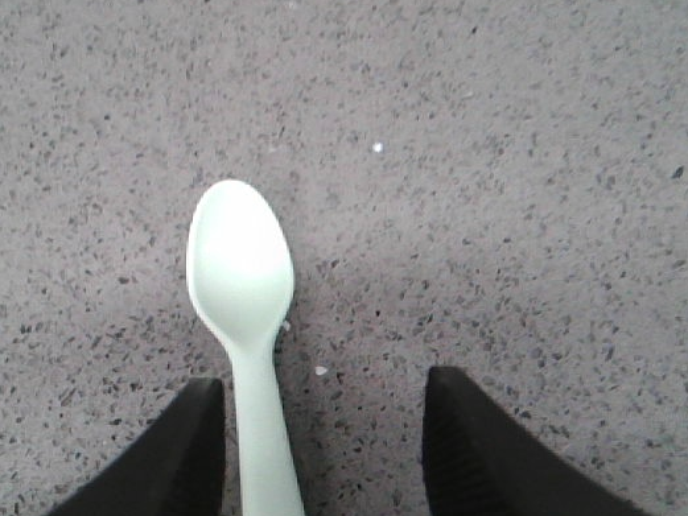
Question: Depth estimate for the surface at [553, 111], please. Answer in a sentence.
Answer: The surface at [553, 111] appears at a camera distance of 9.6 inches.

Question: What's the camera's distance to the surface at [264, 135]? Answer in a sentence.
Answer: The distance between the lens and the surface at [264, 135] is 9.0 inches.

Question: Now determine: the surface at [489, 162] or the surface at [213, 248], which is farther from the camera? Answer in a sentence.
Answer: Comparing the surface at [213, 248] and the surface at [489, 162], the more distant object is the surface at [489, 162].

